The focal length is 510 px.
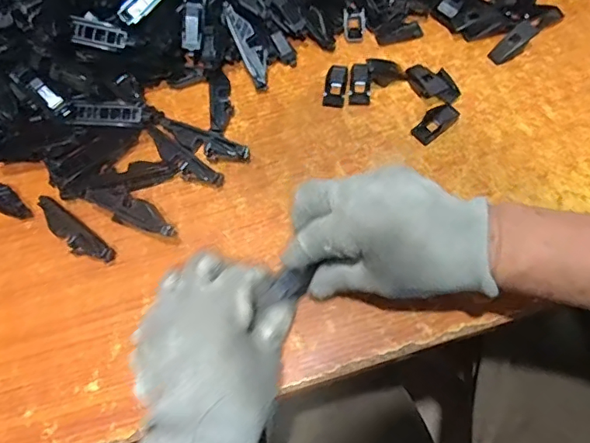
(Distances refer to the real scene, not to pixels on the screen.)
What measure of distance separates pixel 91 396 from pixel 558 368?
0.396 m

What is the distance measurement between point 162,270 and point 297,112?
0.175 meters

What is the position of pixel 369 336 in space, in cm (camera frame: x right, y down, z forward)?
(5.2, 8.0, 35.6)

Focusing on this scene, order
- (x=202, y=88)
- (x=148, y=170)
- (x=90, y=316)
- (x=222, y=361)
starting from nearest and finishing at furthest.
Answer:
(x=222, y=361) → (x=90, y=316) → (x=148, y=170) → (x=202, y=88)

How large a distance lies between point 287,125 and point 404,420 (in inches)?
11.54

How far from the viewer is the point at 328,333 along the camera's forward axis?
1.180 ft

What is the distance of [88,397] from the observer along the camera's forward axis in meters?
0.353

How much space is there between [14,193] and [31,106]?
72 millimetres

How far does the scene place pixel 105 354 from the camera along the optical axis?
1.199 ft

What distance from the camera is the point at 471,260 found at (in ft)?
0.975

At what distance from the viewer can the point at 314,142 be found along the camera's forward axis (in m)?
0.426

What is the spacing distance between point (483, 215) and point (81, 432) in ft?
0.978

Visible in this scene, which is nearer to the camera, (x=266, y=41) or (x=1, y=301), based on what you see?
(x=1, y=301)

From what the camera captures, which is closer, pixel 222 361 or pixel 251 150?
pixel 222 361

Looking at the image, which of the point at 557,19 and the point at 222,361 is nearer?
the point at 222,361

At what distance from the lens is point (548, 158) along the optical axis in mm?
403

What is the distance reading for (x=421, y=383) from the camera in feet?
2.978

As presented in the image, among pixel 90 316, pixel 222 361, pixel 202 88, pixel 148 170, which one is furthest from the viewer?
pixel 202 88

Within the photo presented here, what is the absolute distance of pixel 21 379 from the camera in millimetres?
360

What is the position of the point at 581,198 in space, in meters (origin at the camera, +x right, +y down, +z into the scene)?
(0.220, -0.018, 0.390)

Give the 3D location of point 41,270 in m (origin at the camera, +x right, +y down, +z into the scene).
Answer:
(-0.196, 0.038, 0.394)

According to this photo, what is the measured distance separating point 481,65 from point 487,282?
0.231 meters

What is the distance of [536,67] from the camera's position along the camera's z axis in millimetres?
440
